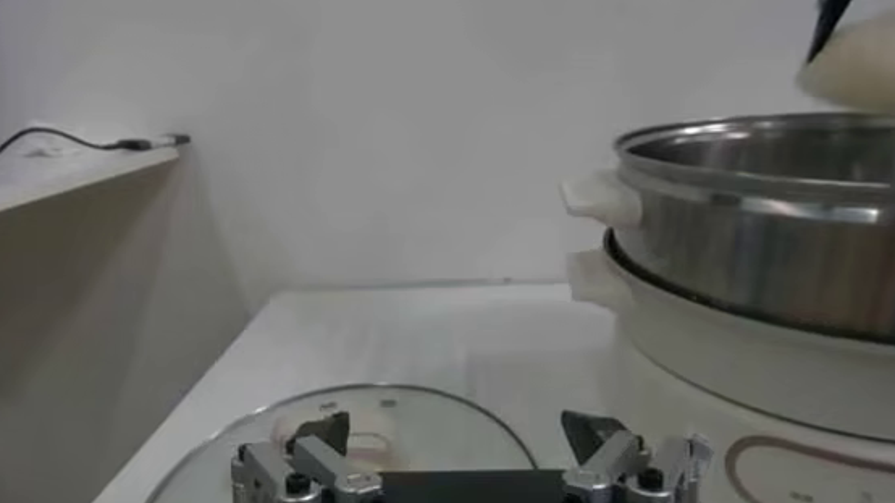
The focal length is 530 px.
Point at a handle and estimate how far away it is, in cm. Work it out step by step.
Position in the image: (598, 199)
Opposite edges: (563, 198), (638, 198)
Apparent span = 638 - 563 = 75 px
Real span: about 4.8 cm
Distance = focal length * real span / apparent span = 530 * 4.8 / 75 = 33.9 cm
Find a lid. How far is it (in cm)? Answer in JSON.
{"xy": [419, 427], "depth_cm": 44.2}
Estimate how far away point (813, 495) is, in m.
0.289
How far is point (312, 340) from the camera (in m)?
0.612
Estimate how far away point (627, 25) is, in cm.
59.2
